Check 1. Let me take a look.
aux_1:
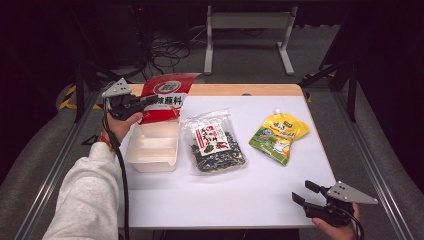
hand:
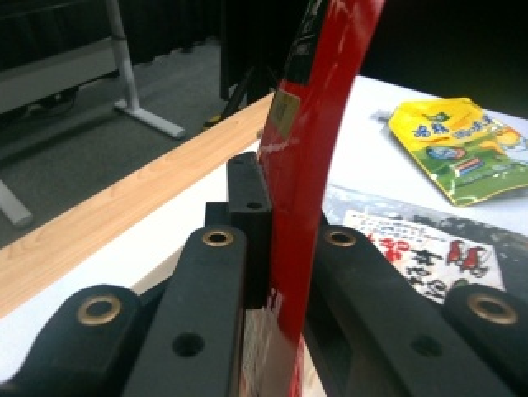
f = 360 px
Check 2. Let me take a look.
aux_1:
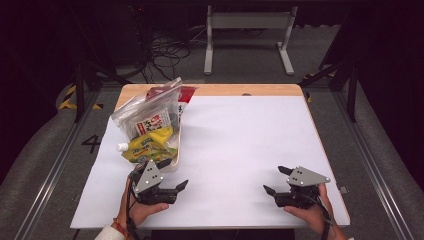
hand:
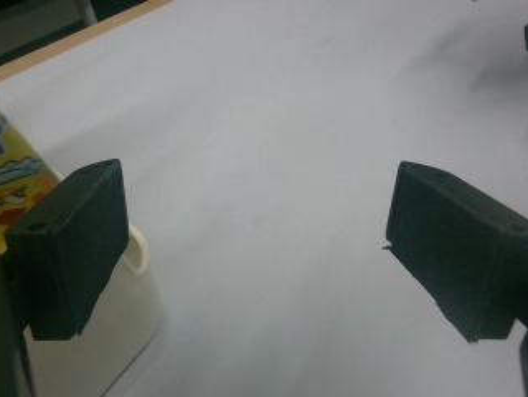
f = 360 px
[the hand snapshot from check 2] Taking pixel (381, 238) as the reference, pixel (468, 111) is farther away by eight centimetres.
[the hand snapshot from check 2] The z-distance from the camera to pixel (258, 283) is nineteen centimetres.
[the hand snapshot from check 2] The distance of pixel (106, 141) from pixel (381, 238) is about twenty-two centimetres.
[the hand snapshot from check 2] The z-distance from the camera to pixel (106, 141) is twenty-eight centimetres.
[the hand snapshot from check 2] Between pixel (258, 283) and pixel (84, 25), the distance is one hundred ninety-nine centimetres.
